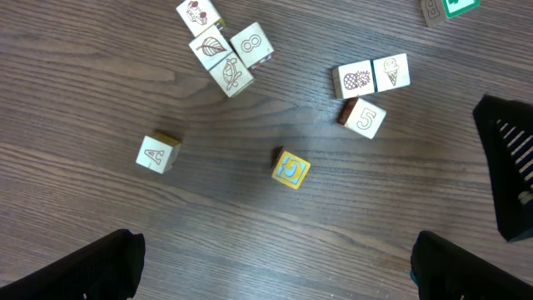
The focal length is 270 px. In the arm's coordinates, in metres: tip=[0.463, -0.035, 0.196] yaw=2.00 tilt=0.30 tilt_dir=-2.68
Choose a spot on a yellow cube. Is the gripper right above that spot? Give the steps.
Yellow cube: pixel (291, 167)
Spot straight below the gripper: (268, 153)
Error right in the picture ≈ 0.024 m
Error up in the picture ≈ -0.009 m
Picture right, in the arm's axes = (cos(yaw), sin(yaw)) = (cos(2.00), sin(2.00)) = (-0.416, 0.909)
Picture up, in the arm's axes = (-sin(yaw), cos(yaw)) = (-0.909, -0.416)
Move = error right × picture right + error up × picture up = 0.024 × (-0.416, 0.909) + (-0.009) × (-0.909, -0.416) = (-0.002, 0.026) m
Goal = tip + move = (0.463, -0.035) + (-0.002, 0.026) = (0.461, -0.009) m
Distance to move = √((-0.002)² + 0.026²) = 0.026 m
Lined up (within 0.02 m)? 0.026 ≥ 0.02, so no
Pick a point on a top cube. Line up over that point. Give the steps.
Top cube: pixel (201, 23)
Spot straight below the gripper: (268, 153)
Error right in the picture ≈ -0.061 m
Error up in the picture ≈ 0.124 m
Picture right, in the arm's axes = (cos(yaw), sin(yaw)) = (cos(2.00), sin(2.00)) = (-0.416, 0.909)
Picture up, in the arm's axes = (-sin(yaw), cos(yaw)) = (-0.909, -0.416)
Move = error right × picture right + error up × picture up = -0.061 × (-0.416, 0.909) + 0.124 × (-0.909, -0.416) = (-0.087, -0.107) m
Goal = tip + move = (0.463, -0.035) + (-0.087, -0.107) = (0.376, -0.142) m
Distance to move = √((-0.087)² + (-0.107)²) = 0.138 m
Lined up before the move (within 0.02 m)? 0.138 ≥ 0.02, so no
